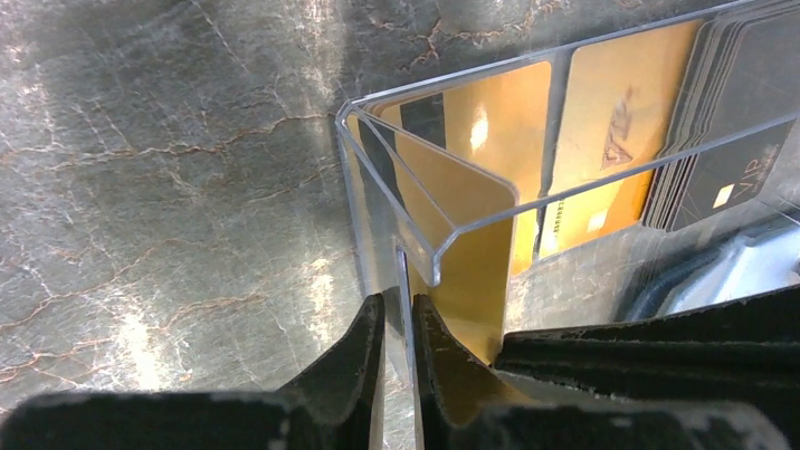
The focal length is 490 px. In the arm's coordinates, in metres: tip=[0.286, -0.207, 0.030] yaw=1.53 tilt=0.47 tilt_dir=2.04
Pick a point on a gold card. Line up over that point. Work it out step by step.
Gold card: at (627, 69)
Going straight down, the gripper lands at: (369, 256)
Offset right in the image: about 0.094 m
Offset up in the image: about 0.054 m
Image right, in the arm's axes = (cos(yaw), sin(yaw)) = (cos(1.53), sin(1.53)) = (0.041, 0.999)
Image up, in the arm's axes = (-sin(yaw), cos(yaw)) = (-0.999, 0.041)
Move = offset right * image right + offset up * image up = 0.094 * (0.041, 0.999) + 0.054 * (-0.999, 0.041) = (-0.050, 0.096) m
Goal = tip + move = (0.286, -0.207) + (-0.050, 0.096) = (0.236, -0.111) m
Distance to move = sqrt((-0.050)^2 + 0.096^2) = 0.108 m
Already lined up (within 0.02 m)? 0.108 >= 0.02, so no
